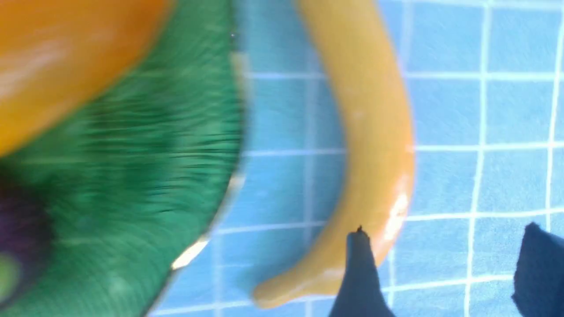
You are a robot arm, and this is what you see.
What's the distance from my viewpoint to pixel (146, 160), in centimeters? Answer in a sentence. The distance between the lens and pixel (146, 160) is 18.6 cm.
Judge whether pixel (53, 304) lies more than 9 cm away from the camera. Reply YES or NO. YES.
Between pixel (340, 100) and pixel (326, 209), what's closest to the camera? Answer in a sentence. Of pixel (326, 209) and pixel (340, 100), the one nearer the lens is pixel (340, 100).
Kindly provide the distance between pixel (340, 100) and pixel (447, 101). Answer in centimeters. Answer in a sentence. Between pixel (340, 100) and pixel (447, 101), the distance is 7.3 cm.
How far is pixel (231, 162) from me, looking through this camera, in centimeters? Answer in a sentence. The depth of pixel (231, 162) is 19.8 cm.
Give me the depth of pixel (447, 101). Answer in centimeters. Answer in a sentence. From the lens, pixel (447, 101) is about 21.9 cm away.
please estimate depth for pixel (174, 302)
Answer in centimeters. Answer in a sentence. In camera coordinates, pixel (174, 302) has a depth of 21.0 cm.
